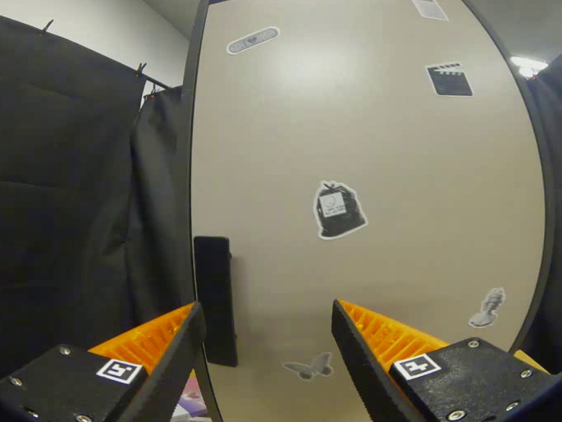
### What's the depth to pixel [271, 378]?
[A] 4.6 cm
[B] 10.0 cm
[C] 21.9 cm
C

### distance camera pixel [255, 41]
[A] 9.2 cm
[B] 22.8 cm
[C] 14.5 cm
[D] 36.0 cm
B

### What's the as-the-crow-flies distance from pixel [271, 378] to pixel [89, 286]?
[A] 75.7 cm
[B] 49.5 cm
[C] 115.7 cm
A

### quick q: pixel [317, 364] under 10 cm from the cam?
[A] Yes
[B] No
B

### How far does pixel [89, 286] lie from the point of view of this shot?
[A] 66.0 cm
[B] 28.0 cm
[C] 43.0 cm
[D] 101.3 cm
A

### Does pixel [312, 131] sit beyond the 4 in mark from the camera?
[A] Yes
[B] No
A

